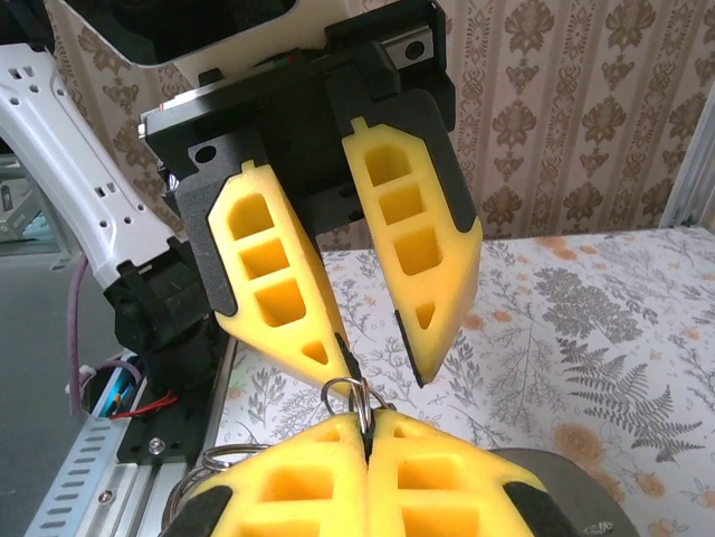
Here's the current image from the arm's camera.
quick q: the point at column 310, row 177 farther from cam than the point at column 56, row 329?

no

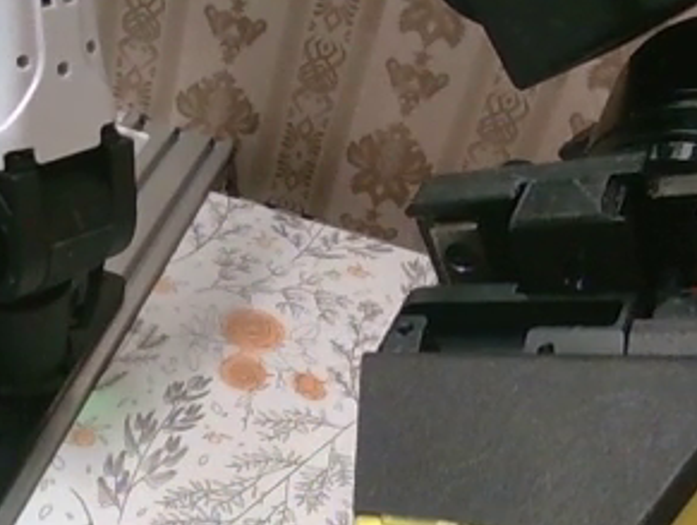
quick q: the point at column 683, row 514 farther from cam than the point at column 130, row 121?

no

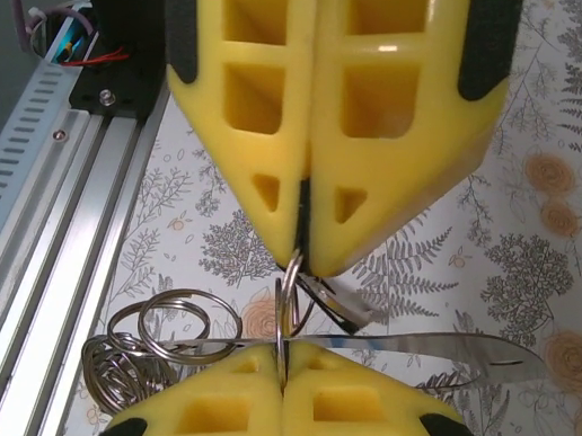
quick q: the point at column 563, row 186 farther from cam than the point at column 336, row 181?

yes

